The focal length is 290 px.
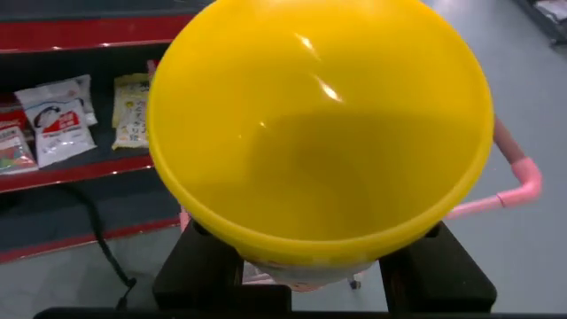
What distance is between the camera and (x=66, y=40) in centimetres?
43.8

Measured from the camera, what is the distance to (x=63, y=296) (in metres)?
1.030

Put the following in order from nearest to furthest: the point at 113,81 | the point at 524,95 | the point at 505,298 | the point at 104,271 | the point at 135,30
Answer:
the point at 135,30
the point at 113,81
the point at 104,271
the point at 505,298
the point at 524,95

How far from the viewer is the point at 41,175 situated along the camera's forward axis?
2.454 ft

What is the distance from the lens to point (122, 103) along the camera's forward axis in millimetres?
829

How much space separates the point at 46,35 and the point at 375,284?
1.245 m

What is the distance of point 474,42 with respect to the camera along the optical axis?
2.060 m

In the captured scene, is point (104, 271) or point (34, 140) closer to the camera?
point (34, 140)

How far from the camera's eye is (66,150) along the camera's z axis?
0.756 metres

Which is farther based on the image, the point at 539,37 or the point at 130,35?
the point at 539,37

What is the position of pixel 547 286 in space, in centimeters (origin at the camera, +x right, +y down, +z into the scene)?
(123.4, 58.5, 135.6)

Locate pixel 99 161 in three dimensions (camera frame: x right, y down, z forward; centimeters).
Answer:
(-48.5, 0.3, 77.2)

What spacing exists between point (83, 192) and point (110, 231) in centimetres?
18.9

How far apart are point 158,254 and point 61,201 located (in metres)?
0.412

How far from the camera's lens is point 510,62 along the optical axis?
6.686ft

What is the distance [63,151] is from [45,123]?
0.282 feet

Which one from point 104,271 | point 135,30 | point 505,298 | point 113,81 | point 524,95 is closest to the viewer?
point 135,30

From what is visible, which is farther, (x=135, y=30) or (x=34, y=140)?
(x=34, y=140)

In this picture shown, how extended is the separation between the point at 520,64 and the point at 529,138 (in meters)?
0.636

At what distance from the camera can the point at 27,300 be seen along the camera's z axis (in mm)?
1016

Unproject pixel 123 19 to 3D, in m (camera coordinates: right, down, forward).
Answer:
(-0.244, -0.217, 0.446)

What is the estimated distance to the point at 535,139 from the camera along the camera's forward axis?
1.773m

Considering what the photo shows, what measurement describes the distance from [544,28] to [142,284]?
3.092 m
